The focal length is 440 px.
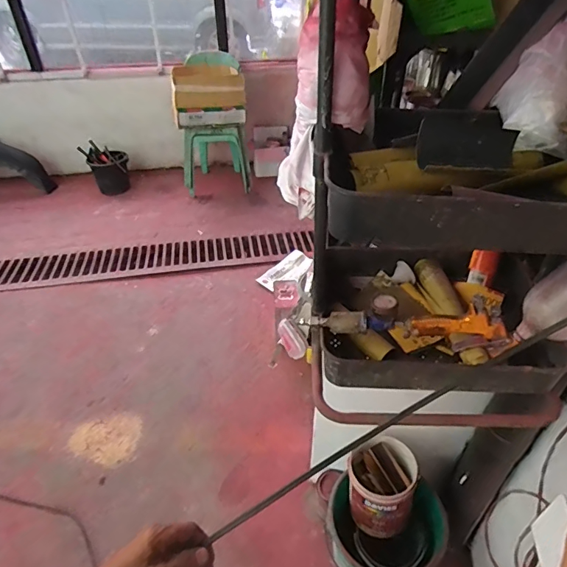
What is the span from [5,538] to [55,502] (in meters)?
0.158

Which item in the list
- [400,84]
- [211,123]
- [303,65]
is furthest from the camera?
[211,123]

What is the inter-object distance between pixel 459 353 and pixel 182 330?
1.514 meters

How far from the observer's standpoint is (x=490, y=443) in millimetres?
1064

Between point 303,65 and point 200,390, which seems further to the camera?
point 200,390

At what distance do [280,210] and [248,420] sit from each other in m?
1.296

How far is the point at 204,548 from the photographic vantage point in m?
0.542

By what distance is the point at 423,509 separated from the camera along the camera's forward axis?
118.6 cm

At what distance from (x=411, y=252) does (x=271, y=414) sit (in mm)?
1037

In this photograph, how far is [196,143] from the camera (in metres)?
2.725

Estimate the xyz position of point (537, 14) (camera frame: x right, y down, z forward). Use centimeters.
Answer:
(37.5, -39.8, 62.2)

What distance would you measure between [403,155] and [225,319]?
5.083 feet

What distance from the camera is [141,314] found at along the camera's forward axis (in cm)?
206.7

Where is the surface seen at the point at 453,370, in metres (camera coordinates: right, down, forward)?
(0.263, 0.133, 0.683)

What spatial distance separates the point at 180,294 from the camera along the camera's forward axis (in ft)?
7.079

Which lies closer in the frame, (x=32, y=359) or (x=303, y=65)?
(x=303, y=65)

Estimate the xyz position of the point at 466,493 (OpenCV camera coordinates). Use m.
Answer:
(0.488, 0.557, 1.190)

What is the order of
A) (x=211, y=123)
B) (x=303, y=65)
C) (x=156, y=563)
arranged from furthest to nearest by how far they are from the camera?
(x=211, y=123) → (x=303, y=65) → (x=156, y=563)

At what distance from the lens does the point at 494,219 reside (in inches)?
19.95

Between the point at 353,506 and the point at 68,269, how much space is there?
178.4 cm

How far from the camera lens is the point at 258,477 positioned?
60.85 inches

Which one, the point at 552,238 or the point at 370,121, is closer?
the point at 552,238

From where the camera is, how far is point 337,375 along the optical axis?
702 millimetres
